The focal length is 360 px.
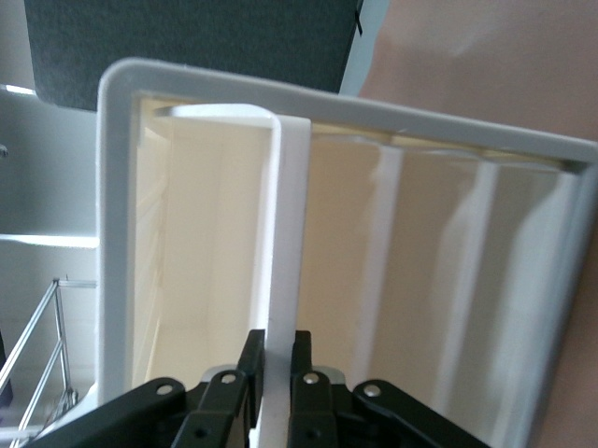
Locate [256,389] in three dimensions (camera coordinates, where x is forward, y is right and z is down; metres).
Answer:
(0.130, -0.016, 0.058)

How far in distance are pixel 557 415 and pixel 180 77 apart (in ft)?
1.044

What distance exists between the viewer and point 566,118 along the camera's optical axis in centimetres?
26.4

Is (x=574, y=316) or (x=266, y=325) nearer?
(x=266, y=325)

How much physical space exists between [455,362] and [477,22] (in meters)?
0.328

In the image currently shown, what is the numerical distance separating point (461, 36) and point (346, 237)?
314mm

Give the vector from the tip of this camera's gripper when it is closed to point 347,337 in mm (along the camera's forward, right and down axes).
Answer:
(46, 37, 2)

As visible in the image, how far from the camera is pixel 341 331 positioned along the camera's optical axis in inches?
8.26

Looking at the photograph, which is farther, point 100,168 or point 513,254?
point 513,254

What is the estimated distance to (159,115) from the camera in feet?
0.554

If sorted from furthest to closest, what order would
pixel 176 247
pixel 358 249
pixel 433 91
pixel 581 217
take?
pixel 433 91, pixel 176 247, pixel 581 217, pixel 358 249

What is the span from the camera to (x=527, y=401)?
25.9cm

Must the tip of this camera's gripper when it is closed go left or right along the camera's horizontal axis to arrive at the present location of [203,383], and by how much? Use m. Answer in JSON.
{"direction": "left", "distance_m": 0.023}

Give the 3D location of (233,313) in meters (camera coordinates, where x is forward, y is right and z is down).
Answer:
(0.301, -0.057, 0.071)

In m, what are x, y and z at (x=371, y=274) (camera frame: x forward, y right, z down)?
(0.203, 0.039, 0.026)

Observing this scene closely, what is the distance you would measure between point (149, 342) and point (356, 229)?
16.8 centimetres

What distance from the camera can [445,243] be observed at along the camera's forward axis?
9.03 inches

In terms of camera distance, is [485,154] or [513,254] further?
[513,254]

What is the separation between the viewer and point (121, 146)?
5.96 inches

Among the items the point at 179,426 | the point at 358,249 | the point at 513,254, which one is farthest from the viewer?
the point at 513,254

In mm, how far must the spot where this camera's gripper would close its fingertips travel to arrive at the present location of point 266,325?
37

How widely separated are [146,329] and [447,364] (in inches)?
7.66

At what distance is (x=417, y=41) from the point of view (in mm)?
462

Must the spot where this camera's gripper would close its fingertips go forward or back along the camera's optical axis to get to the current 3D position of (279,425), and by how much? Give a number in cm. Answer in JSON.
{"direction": "back", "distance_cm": 2.2}

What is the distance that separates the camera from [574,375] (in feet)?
0.799

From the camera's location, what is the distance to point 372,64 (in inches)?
22.58

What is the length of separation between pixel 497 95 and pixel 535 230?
0.148 meters
